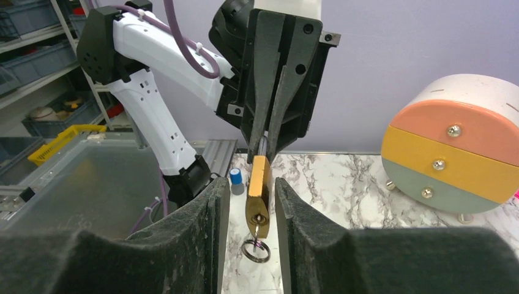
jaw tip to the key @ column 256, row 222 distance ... 22 mm.
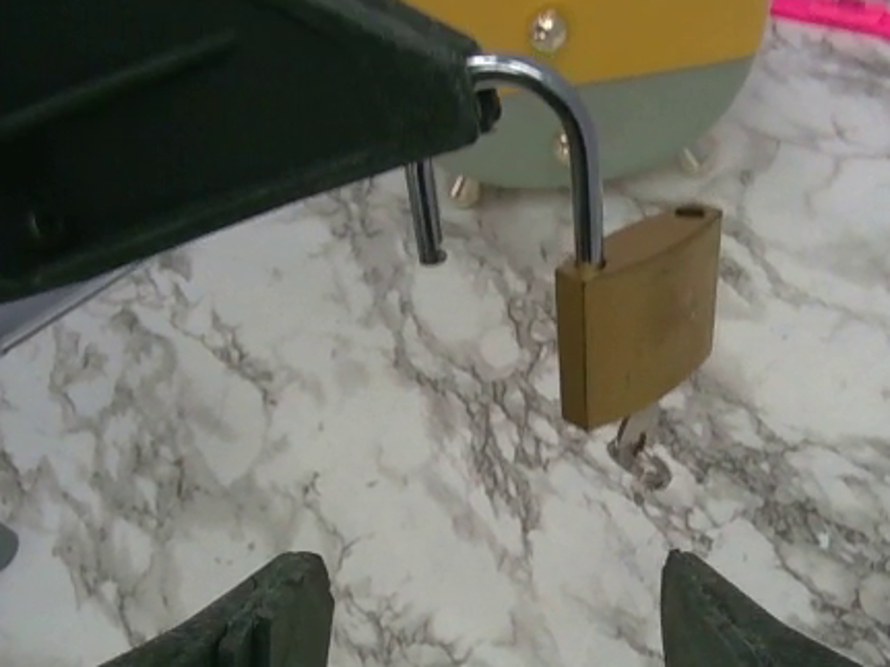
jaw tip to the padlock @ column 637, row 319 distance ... 51 mm.
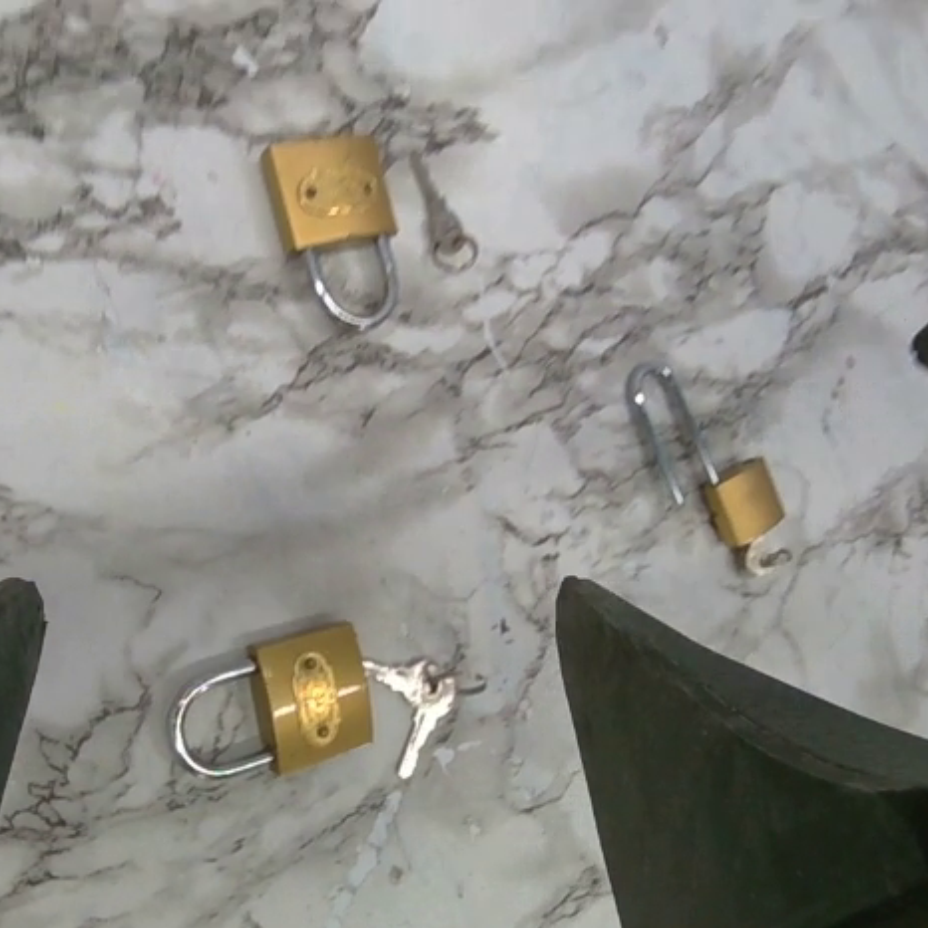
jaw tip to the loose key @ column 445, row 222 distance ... 178 mm.
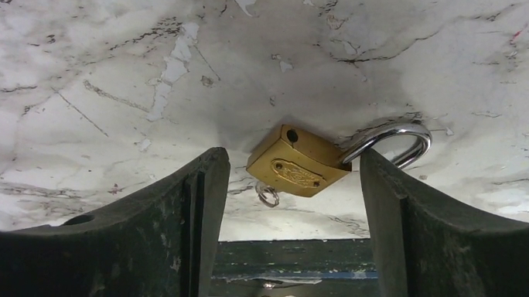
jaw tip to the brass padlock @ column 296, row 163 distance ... 7 mm.
